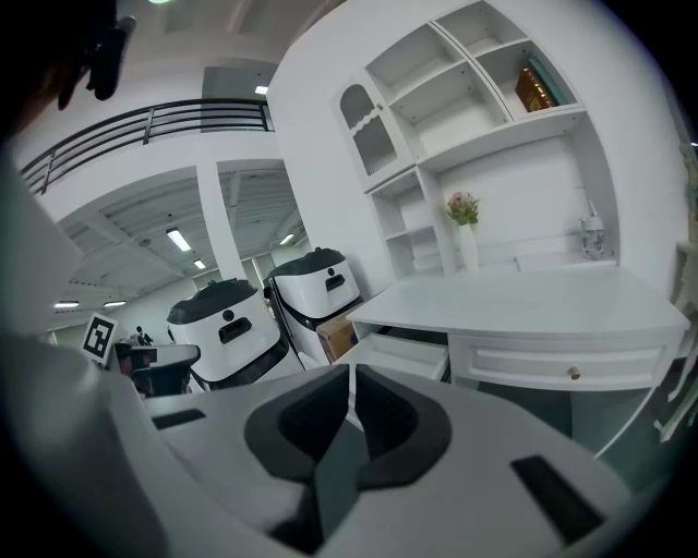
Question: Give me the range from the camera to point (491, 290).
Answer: 43 cm

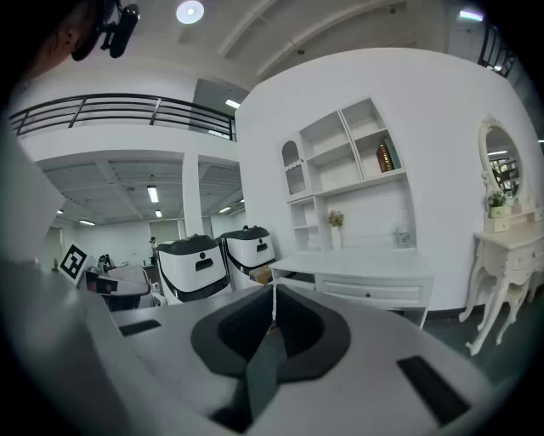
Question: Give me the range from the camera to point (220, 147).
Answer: 208 cm

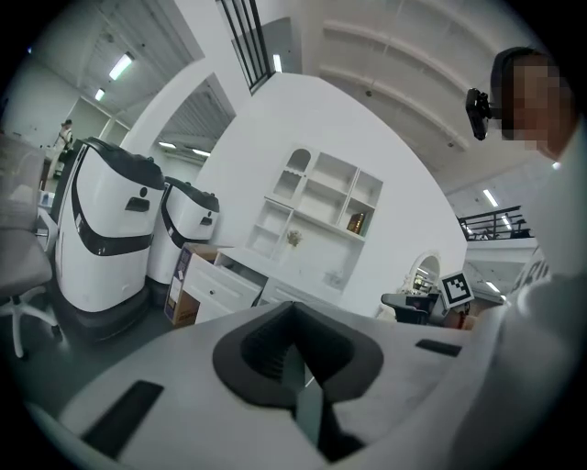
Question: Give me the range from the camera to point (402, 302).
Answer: 23 cm

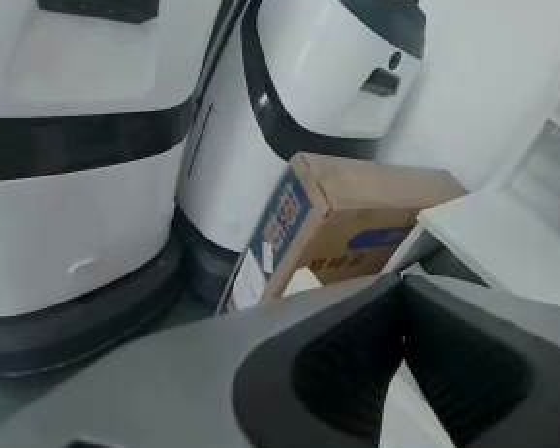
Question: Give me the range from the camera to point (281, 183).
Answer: 60 cm

